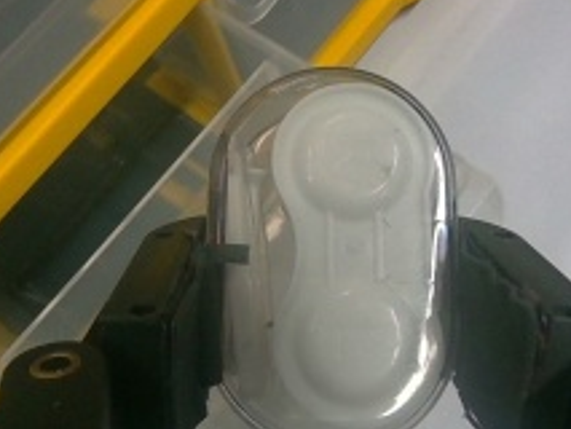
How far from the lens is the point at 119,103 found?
0.889ft

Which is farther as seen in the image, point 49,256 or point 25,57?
point 49,256

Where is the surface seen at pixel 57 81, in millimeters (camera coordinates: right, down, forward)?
(-60, -34, 153)

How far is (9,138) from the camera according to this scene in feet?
0.491

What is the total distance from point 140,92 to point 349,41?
9.8 centimetres

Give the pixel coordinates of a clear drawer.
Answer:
(108,258)

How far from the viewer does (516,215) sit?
0.246 m

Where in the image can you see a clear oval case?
[331, 258]

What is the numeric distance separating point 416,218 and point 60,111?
0.354ft

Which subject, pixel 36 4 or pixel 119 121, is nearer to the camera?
pixel 36 4

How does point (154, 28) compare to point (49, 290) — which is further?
point (49, 290)

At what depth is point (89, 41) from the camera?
15.6cm

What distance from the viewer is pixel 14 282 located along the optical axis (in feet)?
0.779

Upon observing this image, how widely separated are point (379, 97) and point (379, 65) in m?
0.209

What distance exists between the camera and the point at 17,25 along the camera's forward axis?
6.36 inches

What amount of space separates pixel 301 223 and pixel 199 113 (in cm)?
18.3

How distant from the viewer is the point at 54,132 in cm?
15.5

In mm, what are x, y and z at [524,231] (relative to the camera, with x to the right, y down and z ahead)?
(99, 8, 243)

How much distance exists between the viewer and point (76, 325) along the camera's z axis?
0.516 ft
